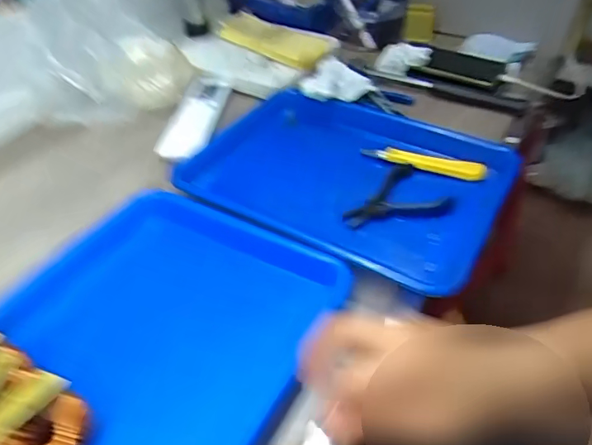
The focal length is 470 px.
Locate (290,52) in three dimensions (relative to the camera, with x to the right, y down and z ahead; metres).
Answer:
(-0.009, -0.256, 0.715)

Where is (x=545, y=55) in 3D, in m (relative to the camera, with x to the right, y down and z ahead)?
(0.426, -0.286, 0.805)

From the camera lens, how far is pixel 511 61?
74.5 cm

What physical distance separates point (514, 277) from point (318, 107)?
3.742ft

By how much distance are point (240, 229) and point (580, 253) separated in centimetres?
138.5

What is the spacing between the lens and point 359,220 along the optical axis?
491mm

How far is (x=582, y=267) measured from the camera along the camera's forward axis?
1474 millimetres

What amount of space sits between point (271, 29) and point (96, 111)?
0.31 meters

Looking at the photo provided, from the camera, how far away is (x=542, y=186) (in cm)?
146.7

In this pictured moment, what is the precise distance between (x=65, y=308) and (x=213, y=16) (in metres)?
0.59

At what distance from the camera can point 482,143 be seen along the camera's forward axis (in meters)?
0.54

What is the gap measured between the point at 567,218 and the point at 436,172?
3.747 feet

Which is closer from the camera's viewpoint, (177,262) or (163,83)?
(177,262)

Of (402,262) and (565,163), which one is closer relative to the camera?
(402,262)

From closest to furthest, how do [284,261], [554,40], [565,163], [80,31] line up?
[284,261]
[80,31]
[554,40]
[565,163]

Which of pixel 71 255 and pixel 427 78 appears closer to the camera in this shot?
pixel 71 255

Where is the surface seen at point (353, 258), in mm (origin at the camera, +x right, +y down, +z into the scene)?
(52, 32, 424)

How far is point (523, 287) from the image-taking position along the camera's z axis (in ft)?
4.92

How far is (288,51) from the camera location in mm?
711

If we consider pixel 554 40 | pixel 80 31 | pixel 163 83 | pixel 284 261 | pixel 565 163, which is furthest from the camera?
pixel 565 163

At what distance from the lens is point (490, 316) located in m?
1.50

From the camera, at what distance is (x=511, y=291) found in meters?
1.50

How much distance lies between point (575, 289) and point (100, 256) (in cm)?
149.1
